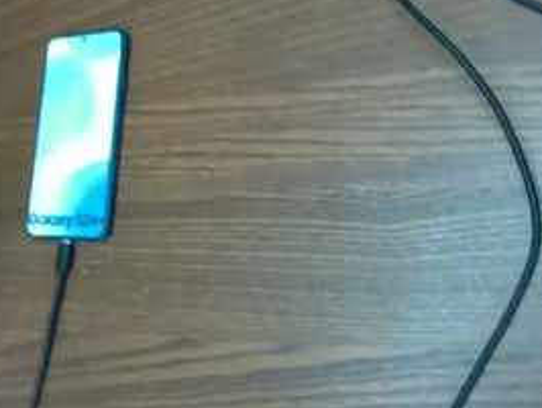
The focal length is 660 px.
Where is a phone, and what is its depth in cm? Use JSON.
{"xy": [86, 72], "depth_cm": 50.5}
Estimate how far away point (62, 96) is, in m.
0.51
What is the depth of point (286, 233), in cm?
42.0
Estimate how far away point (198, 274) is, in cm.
44.0
